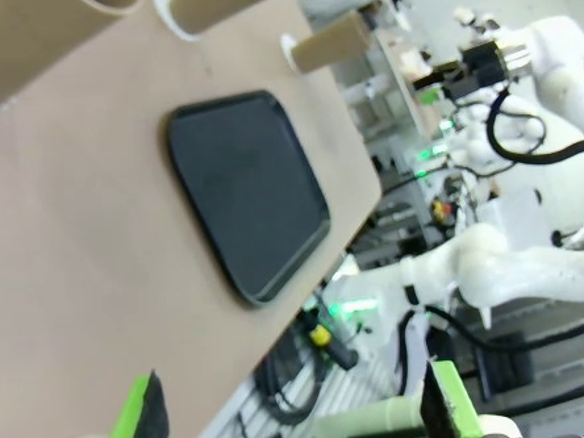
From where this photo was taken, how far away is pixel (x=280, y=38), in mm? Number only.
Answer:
944
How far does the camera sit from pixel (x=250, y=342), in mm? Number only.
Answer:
542
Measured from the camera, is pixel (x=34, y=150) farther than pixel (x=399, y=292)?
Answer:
nope
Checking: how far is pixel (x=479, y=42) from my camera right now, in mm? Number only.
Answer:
770
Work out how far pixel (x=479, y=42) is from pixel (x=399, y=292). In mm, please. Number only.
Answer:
566
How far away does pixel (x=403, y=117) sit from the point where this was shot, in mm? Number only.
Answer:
2569
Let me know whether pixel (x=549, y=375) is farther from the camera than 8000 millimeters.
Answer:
nope
